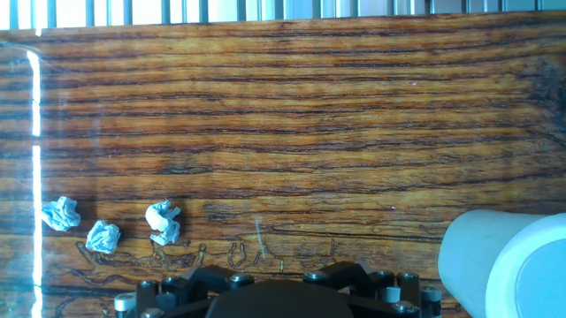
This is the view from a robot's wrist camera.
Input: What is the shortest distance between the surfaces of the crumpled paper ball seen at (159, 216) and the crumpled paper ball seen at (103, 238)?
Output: 0.029 m
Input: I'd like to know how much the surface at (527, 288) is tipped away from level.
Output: 18°
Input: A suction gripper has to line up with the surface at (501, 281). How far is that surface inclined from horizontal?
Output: 40°
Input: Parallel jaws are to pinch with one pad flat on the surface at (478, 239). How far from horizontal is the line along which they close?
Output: 6°
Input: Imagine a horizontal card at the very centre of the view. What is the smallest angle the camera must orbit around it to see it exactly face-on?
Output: 1°
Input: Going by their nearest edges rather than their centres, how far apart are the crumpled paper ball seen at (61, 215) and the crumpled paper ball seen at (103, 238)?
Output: 0.015 m
